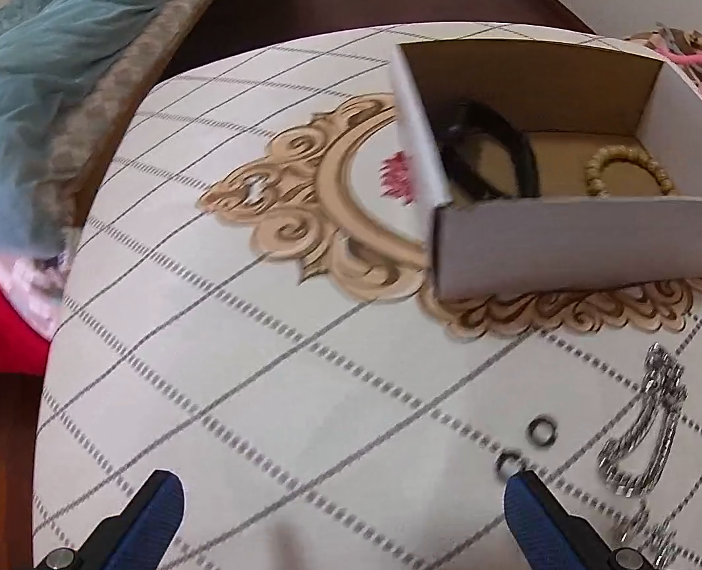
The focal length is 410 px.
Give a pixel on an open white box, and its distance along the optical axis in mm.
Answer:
(595,243), 142 mm

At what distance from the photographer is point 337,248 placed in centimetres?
21.1

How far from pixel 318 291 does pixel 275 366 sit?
4.3cm

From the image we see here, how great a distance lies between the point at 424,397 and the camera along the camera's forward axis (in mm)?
166

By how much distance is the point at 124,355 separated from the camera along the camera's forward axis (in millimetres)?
202

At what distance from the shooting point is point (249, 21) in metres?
1.443

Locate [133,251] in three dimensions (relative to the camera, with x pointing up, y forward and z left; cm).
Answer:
(2.7, 23.9, 14.2)

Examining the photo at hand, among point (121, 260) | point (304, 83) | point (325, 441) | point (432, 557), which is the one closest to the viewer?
point (432, 557)

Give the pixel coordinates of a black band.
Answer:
(496, 151)

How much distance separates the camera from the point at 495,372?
0.545ft

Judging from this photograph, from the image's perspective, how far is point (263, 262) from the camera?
21.5cm

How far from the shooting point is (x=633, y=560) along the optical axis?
0.180ft

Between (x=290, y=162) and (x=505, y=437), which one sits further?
(x=290, y=162)

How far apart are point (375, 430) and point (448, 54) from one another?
19.4 cm

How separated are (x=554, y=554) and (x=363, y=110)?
27.3 cm

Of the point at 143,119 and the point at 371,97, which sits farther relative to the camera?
the point at 143,119

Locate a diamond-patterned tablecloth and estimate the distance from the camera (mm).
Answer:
(240, 404), 177 mm

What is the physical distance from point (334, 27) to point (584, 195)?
1.401 meters

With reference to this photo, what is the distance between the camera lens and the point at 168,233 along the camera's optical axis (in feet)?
0.786

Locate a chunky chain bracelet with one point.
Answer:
[645,437]

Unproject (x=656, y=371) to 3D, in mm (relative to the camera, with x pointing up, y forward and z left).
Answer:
(-34, 152, -149)
